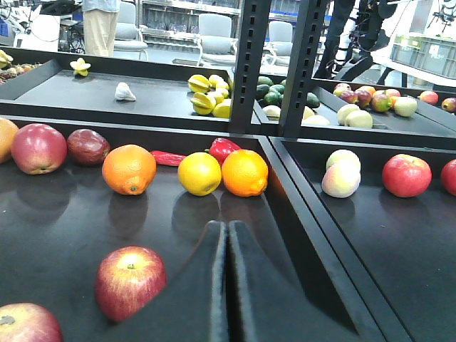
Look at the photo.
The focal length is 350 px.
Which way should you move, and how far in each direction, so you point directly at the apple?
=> 100 mm to the left and 185 mm down
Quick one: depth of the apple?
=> 378 mm
